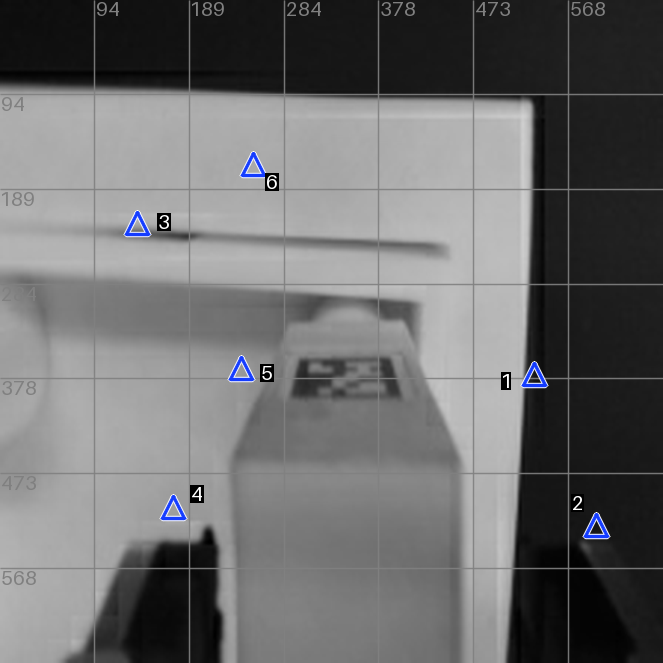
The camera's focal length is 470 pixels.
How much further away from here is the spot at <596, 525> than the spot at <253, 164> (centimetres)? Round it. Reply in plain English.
Around 4 centimetres deeper.

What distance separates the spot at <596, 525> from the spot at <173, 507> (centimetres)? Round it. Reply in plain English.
The distance is about 14 centimetres.

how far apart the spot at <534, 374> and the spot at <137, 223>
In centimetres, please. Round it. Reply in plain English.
It's about 12 centimetres.

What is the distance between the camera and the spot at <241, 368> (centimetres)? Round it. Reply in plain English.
Depth: 15 centimetres.

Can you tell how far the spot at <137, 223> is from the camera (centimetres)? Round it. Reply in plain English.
Roughly 12 centimetres.

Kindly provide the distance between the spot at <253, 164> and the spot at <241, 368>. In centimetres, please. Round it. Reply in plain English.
roughly 5 centimetres

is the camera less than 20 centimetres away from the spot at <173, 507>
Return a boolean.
True

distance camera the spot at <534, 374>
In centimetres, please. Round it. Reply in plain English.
Its depth is about 15 centimetres.

